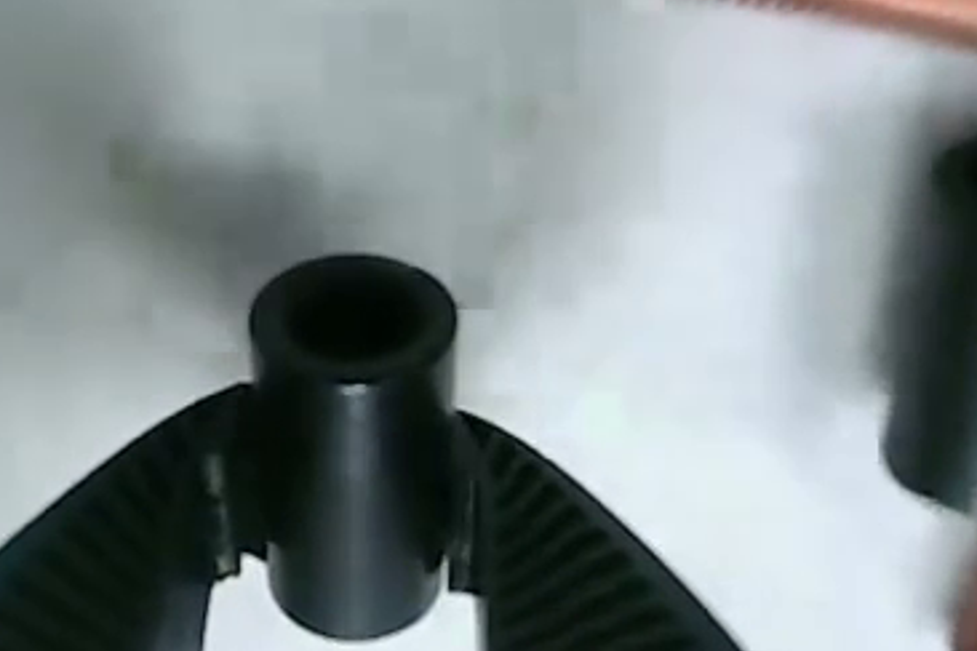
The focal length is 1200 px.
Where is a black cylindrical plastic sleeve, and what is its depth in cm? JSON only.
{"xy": [351, 414], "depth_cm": 10.9}
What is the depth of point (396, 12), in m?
0.112
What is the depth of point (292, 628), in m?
0.160
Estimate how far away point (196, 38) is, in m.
0.115
